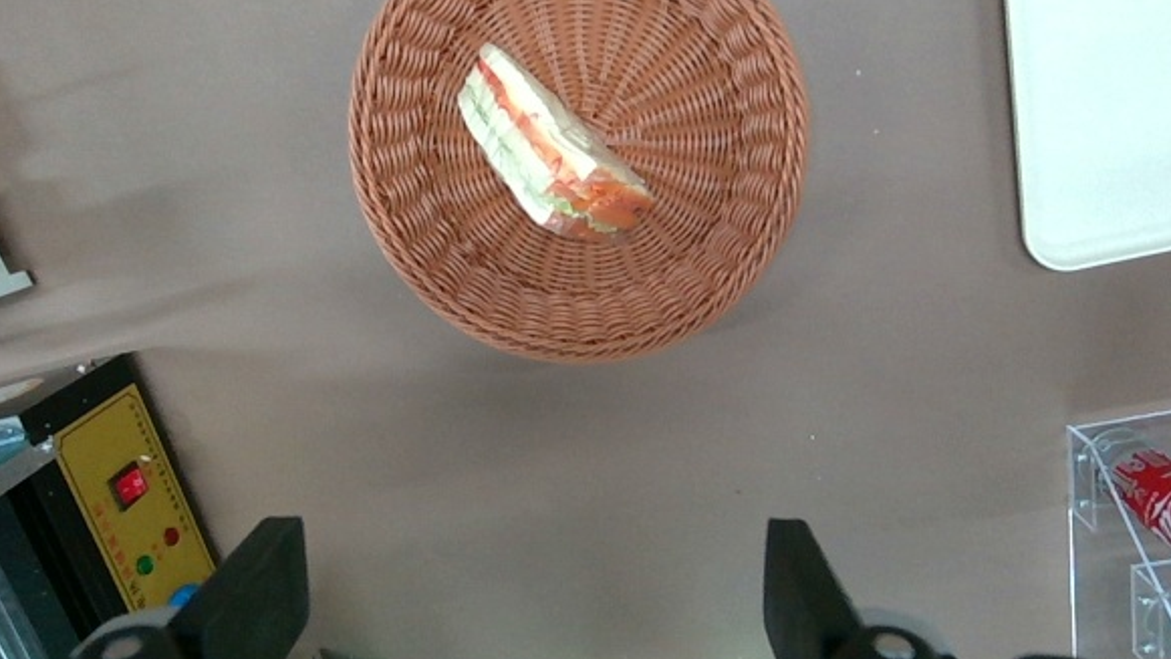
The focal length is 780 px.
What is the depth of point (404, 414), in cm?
61.3
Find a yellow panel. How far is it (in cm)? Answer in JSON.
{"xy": [121, 492], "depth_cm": 55.6}
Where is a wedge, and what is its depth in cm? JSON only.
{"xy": [551, 150], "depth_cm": 44.5}
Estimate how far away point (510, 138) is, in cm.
46.9
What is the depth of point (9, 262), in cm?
58.5
